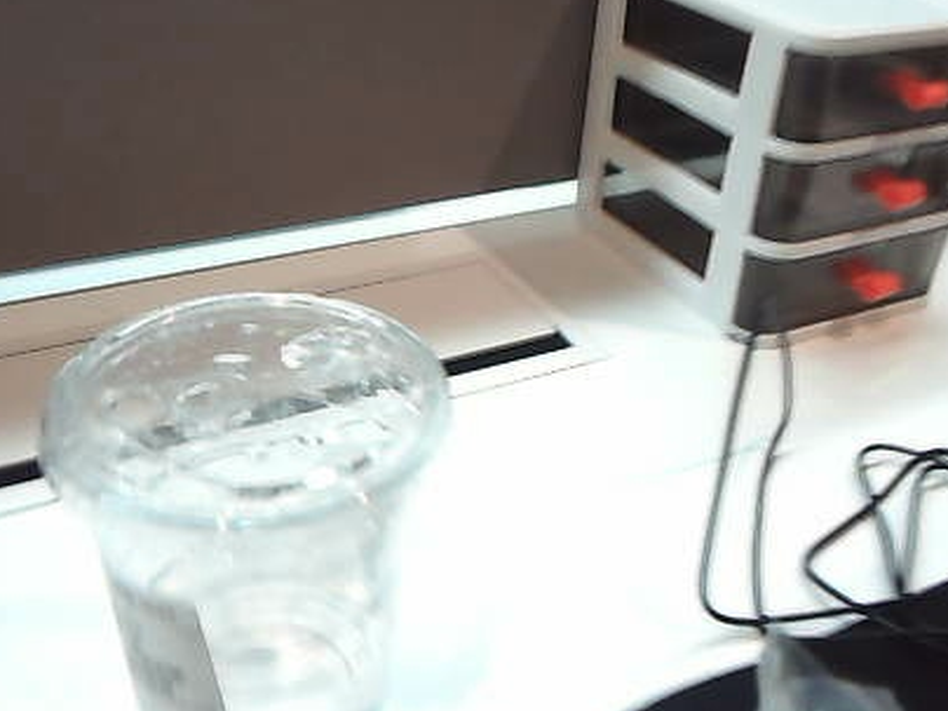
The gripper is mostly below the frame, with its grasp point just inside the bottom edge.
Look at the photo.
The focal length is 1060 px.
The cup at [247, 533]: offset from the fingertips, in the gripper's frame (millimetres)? Shift 36 millimetres to the left, 81 millimetres down and 102 millimetres forward.
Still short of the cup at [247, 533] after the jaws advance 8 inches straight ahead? Nope
